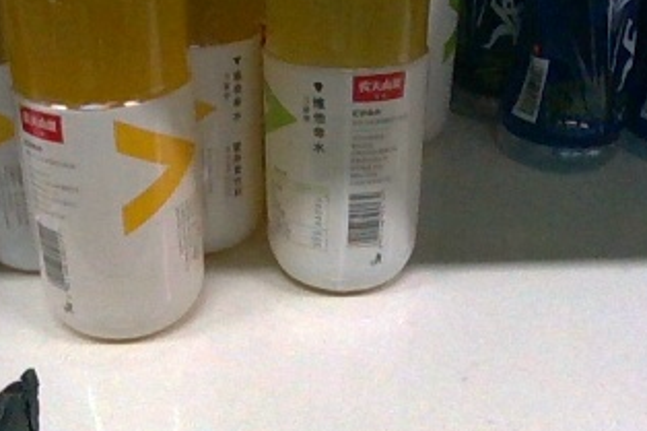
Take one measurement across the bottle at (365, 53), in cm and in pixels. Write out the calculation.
Physical size ≈ 6.3 cm
Opposite edges: (266, 53), (427, 53)
Size in pixels = 427 - 266 = 161 px
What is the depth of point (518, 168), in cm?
47.4
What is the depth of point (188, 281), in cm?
32.9
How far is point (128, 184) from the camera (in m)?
0.292
